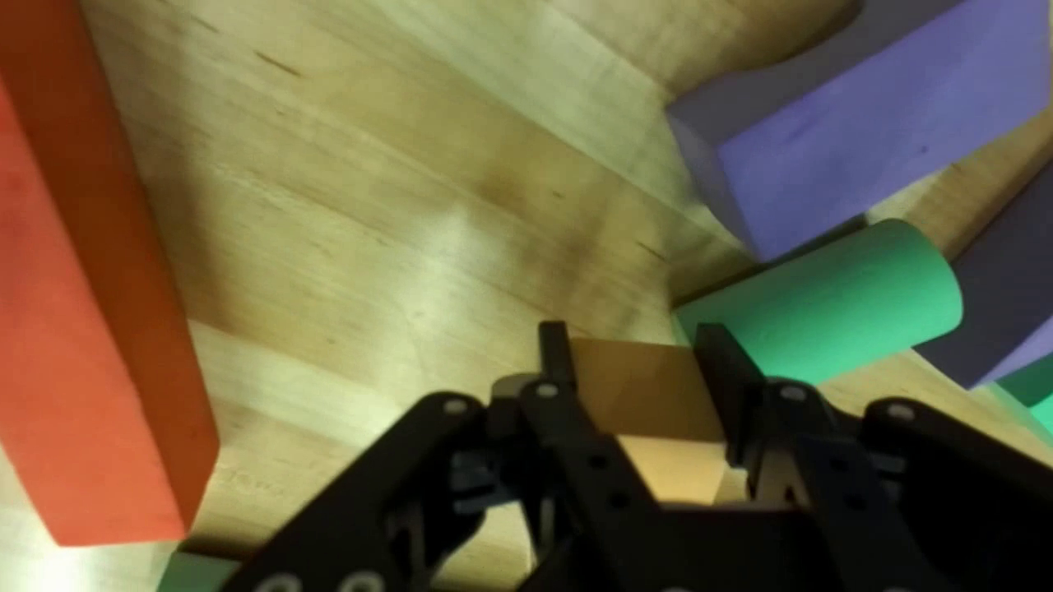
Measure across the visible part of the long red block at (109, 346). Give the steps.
Actual size ≈ 13.0 cm
Opposite edges: (109, 89), (109, 544)
Apparent size = 544 - 89 = 455 px
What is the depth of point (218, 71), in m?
0.15
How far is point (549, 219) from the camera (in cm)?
18.3
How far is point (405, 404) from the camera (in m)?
0.21
